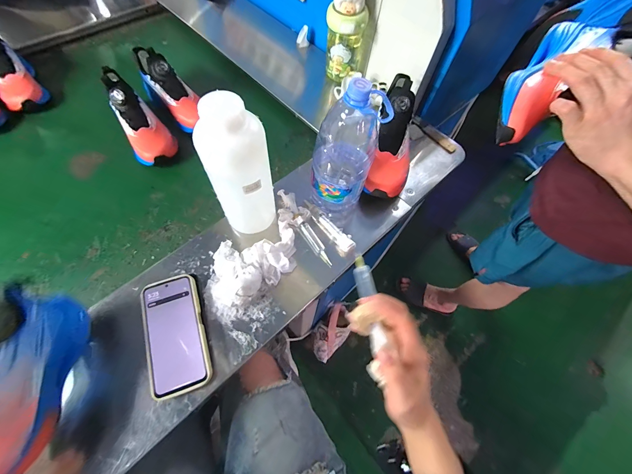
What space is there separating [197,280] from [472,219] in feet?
4.475

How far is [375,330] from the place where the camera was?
0.311 metres

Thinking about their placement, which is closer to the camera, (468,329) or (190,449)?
(190,449)

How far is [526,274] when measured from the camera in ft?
2.225

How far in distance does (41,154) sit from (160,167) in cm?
29.0

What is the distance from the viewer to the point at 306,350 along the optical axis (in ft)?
3.662

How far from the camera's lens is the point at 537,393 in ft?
3.524

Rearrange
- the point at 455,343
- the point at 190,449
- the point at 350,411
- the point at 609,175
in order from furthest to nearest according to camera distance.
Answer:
the point at 455,343
the point at 350,411
the point at 190,449
the point at 609,175

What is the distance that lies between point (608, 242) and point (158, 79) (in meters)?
0.963

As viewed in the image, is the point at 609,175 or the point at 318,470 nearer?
the point at 609,175

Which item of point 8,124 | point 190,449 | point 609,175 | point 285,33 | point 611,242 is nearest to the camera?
point 609,175

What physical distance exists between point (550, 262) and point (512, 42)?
24.91 inches

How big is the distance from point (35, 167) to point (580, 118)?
0.992 metres

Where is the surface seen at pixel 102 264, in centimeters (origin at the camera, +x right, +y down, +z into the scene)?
(-40.2, 5.1, 51.4)

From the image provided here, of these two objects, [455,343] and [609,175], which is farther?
[455,343]

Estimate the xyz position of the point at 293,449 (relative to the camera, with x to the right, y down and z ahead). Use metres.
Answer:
(-0.037, 0.340, 0.437)

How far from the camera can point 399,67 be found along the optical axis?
661 mm

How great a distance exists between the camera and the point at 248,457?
0.429 m

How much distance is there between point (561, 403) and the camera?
1.060 m

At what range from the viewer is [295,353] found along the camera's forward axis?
1.121 m

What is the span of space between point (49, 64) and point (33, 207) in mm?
484

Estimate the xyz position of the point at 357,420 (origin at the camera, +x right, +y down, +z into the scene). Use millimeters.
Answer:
(152, 690, 1025)

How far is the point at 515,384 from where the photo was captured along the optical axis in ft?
3.601
